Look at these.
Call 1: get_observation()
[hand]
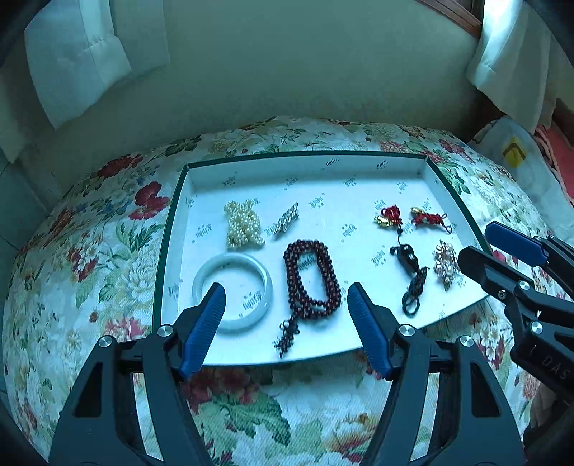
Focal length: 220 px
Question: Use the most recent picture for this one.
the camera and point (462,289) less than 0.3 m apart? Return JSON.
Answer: {"value": true}

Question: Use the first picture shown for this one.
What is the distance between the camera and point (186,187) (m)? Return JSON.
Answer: {"value_m": 0.236}

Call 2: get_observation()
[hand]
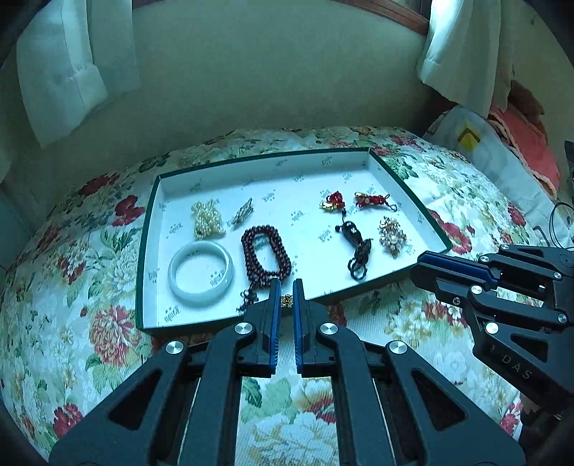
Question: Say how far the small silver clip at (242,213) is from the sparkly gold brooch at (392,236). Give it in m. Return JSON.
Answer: {"value_m": 0.181}

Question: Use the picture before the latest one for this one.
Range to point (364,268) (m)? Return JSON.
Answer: {"value_m": 0.201}

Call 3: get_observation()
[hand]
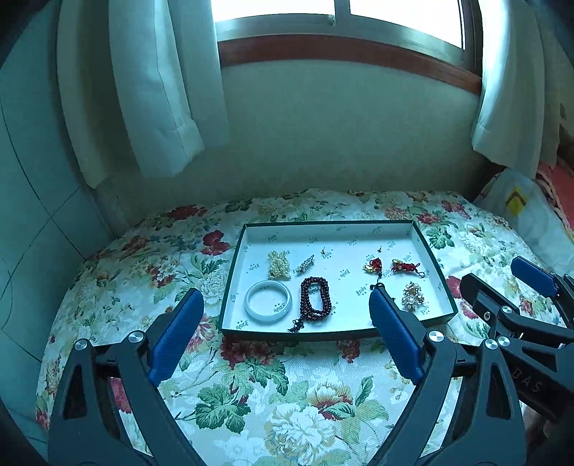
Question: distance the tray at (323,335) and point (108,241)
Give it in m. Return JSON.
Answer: {"value_m": 0.778}

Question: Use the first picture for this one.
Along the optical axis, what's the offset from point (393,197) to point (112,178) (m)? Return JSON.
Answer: {"value_m": 0.056}

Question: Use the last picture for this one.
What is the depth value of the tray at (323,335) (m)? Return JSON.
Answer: {"value_m": 0.246}

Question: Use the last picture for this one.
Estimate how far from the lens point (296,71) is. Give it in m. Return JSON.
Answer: {"value_m": 0.433}

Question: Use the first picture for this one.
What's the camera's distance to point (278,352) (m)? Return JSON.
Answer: {"value_m": 0.156}

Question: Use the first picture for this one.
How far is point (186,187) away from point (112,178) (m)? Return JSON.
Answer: {"value_m": 0.234}

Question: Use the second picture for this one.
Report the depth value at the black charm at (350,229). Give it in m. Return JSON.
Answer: {"value_m": 0.244}

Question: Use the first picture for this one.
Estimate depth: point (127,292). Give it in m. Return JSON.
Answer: {"value_m": 0.178}

